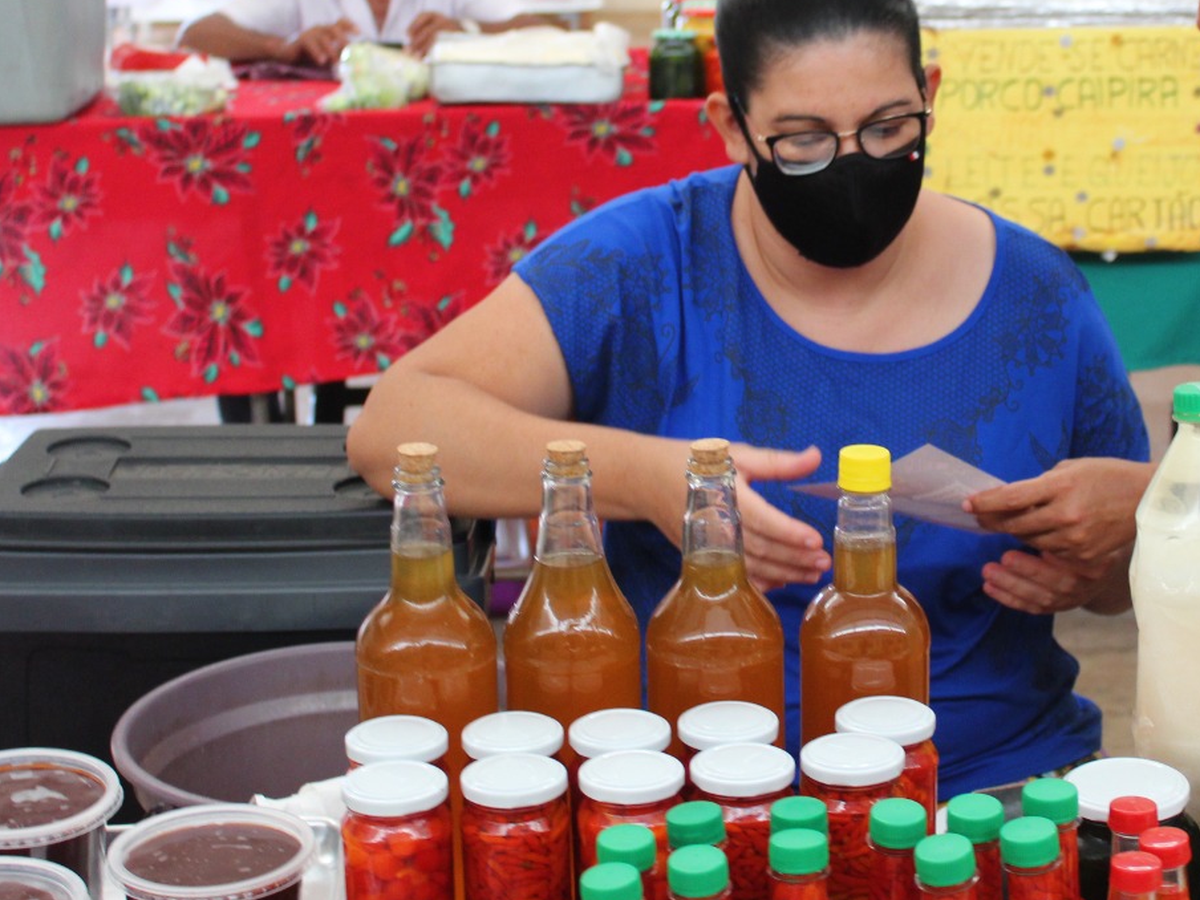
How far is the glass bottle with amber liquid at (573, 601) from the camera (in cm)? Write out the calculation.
Endpoints: (554, 440), (564, 728)
Actual span ≈ 20.4 cm
Span in the image = √((564 − 554)² + (728 − 440)²) = 288 px
Focal length ≈ 1900 px
Distance = focal length × actual span ÷ span in the image = 1900 × 20.4 ÷ 288 = 134.6 cm
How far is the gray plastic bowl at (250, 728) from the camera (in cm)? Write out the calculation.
Endpoints: (111, 748), (358, 711)
Actual span ≈ 27.0 cm
Span in the image = √((358 − 111)² + (748 − 711)²) = 250 px
Distance = focal length × actual span ÷ span in the image = 1900 × 27.0 ÷ 250 = 205.2 cm
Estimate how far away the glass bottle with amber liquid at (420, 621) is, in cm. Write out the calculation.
Endpoints: (433, 444), (446, 770)
Actual span ≈ 23.2 cm
Span in the image = √((446 − 433)² + (770 − 444)²) = 326 px
Distance = focal length × actual span ÷ span in the image = 1900 × 23.2 ÷ 326 = 135.2 cm
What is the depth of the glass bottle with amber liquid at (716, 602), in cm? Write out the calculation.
Endpoints: (716, 438), (716, 700)
Actual span ≈ 18.5 cm
Span in the image = 700 − 438 = 262 px
Distance = focal length × actual span ÷ span in the image = 1900 × 18.5 ÷ 262 = 134.2 cm
